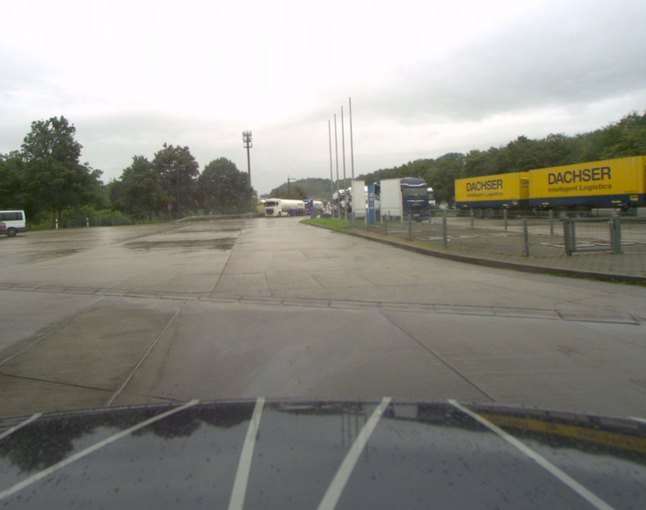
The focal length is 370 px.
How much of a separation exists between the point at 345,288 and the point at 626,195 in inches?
1002

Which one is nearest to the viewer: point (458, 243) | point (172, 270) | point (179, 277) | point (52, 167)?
point (179, 277)

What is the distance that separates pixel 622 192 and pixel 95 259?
29710 millimetres

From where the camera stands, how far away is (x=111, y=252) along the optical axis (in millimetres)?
14261

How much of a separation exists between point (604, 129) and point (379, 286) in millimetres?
50733

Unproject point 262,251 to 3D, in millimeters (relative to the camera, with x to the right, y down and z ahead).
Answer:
(-2418, -155, 14138)

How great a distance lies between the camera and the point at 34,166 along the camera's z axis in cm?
3476

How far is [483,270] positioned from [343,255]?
4.29m

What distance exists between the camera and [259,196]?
69445 mm

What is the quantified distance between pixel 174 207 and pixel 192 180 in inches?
287

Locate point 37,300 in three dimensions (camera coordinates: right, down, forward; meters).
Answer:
(-5.66, 0.93, 6.66)

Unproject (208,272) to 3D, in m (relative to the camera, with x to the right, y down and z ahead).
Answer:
(-3.04, 0.47, 9.45)

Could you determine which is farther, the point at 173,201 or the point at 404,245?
the point at 173,201

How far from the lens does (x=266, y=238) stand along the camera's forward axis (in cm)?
1972

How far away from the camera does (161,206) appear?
173 feet

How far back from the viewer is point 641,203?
25.0 m

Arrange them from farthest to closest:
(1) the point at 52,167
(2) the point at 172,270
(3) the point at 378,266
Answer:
(1) the point at 52,167 → (3) the point at 378,266 → (2) the point at 172,270

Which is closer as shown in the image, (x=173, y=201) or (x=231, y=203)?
(x=173, y=201)

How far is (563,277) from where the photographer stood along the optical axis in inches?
329

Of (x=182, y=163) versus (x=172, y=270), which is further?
(x=182, y=163)

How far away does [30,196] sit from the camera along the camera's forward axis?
35225 mm

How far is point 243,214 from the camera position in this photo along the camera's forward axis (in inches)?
2522

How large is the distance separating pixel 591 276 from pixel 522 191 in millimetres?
27447
